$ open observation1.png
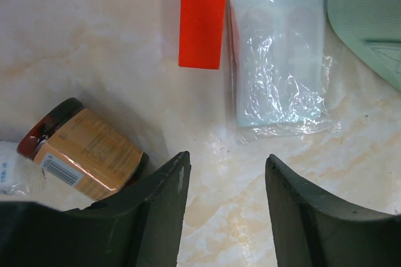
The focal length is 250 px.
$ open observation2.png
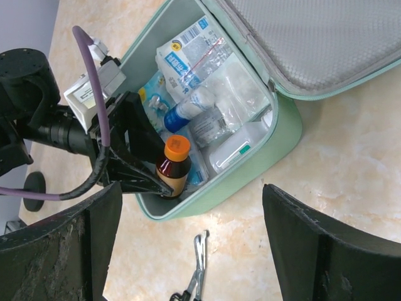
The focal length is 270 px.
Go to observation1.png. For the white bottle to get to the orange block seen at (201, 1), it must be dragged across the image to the right.
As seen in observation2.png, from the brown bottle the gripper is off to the right.
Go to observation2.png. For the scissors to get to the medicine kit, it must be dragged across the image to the right.
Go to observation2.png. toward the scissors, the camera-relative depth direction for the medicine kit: farther
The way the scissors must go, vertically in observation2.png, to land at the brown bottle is up.
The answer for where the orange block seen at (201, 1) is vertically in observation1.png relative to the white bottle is up.
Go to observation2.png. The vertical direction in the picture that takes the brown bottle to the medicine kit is up.
